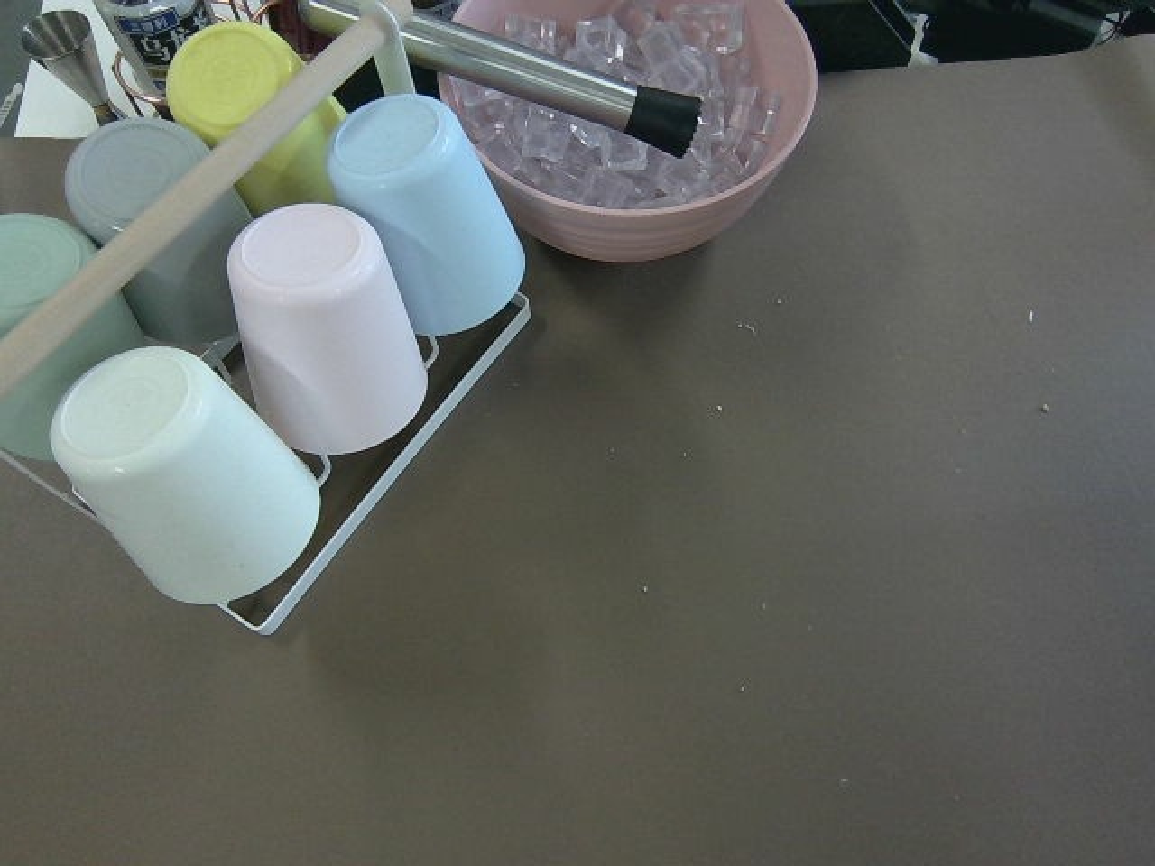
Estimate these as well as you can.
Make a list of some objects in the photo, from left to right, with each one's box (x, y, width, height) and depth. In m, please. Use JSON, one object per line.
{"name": "white cup rack", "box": [0, 0, 531, 635], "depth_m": 0.446}
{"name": "metal jigger", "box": [22, 9, 99, 115], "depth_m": 0.563}
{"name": "white cup", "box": [51, 346, 268, 258], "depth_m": 0.290}
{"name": "gray cup", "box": [65, 119, 186, 229], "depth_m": 0.357}
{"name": "yellow-green cup", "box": [166, 22, 180, 193], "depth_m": 0.343}
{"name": "white cup", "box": [227, 204, 201, 251], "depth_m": 0.321}
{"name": "metal muddler", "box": [296, 0, 404, 157], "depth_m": 0.437}
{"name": "light blue cup", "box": [327, 94, 198, 242], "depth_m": 0.323}
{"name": "pink bowl", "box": [455, 0, 363, 262], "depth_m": 0.468}

